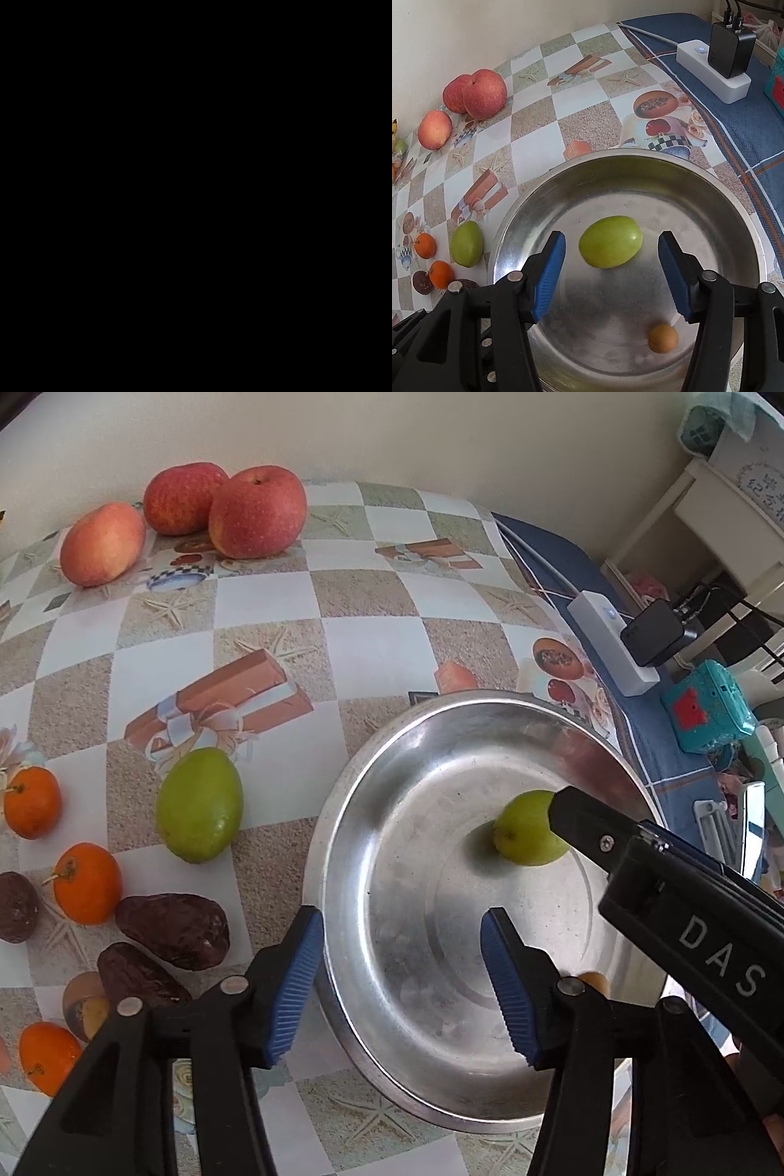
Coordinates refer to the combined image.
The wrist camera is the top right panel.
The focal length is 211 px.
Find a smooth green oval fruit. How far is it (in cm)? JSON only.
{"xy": [610, 246], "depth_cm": 14.7}
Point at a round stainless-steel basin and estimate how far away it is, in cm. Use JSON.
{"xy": [680, 166], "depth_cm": 16.4}
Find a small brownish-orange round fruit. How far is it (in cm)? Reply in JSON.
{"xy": [662, 338], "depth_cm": 12.2}
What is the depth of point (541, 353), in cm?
13.2
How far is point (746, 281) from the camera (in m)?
0.126
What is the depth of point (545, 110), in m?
0.246
